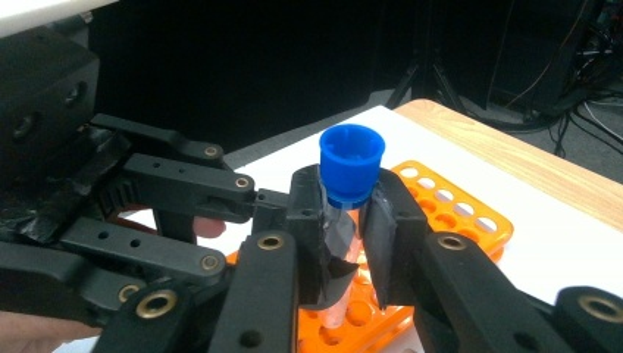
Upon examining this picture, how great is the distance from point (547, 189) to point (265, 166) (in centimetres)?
35.4

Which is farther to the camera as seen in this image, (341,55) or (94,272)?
(341,55)

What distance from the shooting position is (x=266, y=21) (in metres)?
0.984

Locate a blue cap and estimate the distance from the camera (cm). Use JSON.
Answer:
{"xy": [353, 165], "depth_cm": 6.5}

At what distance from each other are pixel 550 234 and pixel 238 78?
92.2cm

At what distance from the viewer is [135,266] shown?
10.0cm

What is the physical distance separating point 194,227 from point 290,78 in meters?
1.050

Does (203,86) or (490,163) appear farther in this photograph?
(203,86)

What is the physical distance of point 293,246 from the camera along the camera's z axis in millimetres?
65

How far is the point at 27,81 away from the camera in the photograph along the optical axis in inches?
3.94

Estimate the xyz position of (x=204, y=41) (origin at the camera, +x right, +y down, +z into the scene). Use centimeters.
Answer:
(-29.9, -37.9, 89.9)

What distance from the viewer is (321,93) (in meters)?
1.247

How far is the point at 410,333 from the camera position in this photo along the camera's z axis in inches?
10.02

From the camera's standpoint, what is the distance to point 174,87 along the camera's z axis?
91.1 cm

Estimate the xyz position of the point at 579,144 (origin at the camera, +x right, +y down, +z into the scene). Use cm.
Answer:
(112.5, -13.0, 132.5)

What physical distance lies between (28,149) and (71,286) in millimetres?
51

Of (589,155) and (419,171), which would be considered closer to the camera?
(419,171)

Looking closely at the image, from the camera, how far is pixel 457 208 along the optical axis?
0.293 m
